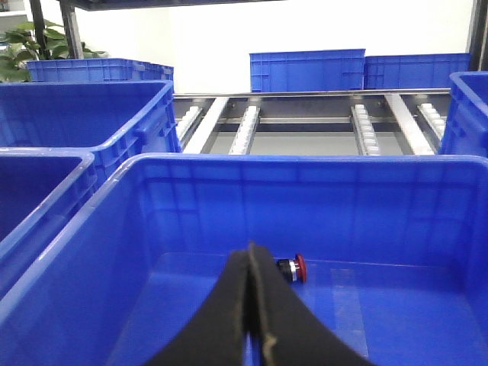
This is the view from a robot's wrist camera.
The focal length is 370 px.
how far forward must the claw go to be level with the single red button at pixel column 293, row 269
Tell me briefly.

30.6 centimetres or so.

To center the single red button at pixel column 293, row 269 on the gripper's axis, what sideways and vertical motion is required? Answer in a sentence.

It's 6.1 centimetres right and 20.9 centimetres down.

